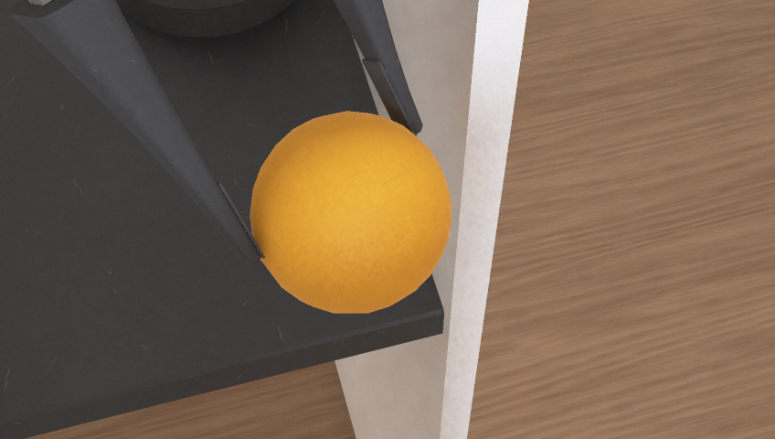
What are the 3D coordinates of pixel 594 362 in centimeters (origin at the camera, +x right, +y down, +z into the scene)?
(28.7, 19.8, 168.4)

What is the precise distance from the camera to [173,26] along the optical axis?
0.774 metres

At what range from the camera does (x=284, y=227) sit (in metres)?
0.433

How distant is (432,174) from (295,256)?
0.059 m

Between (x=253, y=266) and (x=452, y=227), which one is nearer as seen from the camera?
(x=452, y=227)

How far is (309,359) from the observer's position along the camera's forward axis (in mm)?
688

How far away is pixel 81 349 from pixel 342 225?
0.973 feet

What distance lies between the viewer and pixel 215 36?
30.74 inches

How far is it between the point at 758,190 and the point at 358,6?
149.7 cm

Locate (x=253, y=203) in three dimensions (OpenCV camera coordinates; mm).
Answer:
(-50, -6, 451)

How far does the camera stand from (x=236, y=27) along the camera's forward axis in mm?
779

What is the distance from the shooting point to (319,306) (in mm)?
453

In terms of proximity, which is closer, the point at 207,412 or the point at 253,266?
the point at 253,266

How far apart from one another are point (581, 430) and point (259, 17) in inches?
39.63

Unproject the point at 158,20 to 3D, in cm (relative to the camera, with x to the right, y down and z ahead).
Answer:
(-14.6, -12.7, 77.4)

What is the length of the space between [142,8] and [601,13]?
1.357m

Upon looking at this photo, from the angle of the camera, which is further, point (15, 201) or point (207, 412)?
point (207, 412)

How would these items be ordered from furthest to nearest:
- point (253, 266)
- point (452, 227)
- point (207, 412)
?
point (207, 412), point (253, 266), point (452, 227)

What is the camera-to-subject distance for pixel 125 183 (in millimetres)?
728

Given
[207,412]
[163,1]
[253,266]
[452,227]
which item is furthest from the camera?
[207,412]

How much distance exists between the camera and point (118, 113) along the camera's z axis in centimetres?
41.0

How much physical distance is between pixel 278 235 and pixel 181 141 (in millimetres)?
50

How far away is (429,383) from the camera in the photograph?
81.2 centimetres
